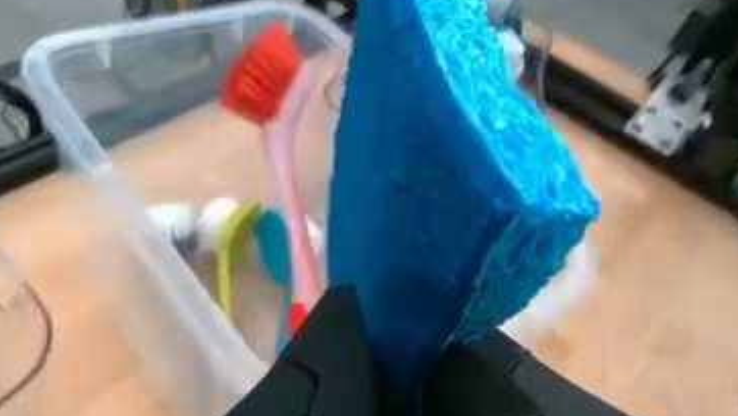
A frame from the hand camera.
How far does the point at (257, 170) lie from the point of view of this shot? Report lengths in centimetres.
approx. 51.3 centimetres
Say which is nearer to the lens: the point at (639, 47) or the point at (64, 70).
the point at (64, 70)
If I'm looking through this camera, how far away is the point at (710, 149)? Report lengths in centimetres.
approx. 66.5 centimetres
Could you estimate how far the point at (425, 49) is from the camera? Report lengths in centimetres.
approx. 7.7 centimetres
